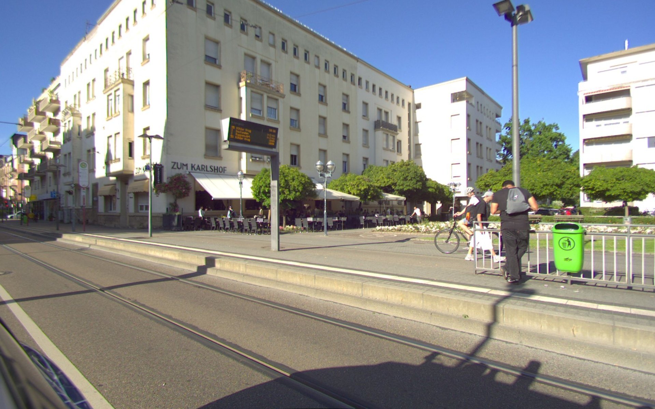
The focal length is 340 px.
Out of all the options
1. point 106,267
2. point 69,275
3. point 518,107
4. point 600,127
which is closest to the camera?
point 518,107

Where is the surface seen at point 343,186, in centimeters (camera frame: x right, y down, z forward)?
(173, -134, 2800)

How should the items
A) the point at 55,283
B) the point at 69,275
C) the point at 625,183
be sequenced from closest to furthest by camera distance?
the point at 55,283, the point at 69,275, the point at 625,183

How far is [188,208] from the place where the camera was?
2375cm

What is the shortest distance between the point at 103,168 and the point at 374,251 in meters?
29.6

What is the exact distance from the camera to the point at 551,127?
6746 cm

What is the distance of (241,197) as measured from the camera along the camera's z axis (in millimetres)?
23382

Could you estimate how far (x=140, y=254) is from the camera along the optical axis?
10.5 metres

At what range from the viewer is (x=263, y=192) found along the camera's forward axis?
68.5 ft

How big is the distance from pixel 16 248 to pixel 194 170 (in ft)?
37.5

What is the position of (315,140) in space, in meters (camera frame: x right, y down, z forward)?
(-0.66, -6.06, 33.97)

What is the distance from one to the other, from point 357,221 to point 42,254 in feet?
60.8

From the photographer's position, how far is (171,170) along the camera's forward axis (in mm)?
22891

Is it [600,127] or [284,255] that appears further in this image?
[600,127]

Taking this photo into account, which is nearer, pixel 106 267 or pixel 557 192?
pixel 106 267

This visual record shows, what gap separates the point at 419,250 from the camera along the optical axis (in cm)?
1084

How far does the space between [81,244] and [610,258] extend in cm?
1726

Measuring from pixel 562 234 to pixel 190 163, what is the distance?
23.1m

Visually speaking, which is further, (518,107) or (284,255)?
(284,255)

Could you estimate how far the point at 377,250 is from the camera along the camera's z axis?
418 inches

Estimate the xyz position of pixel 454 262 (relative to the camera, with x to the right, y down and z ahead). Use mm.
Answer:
(3027, 1317, 7778)

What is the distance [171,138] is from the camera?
22.9m

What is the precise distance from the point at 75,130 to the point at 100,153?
677 centimetres
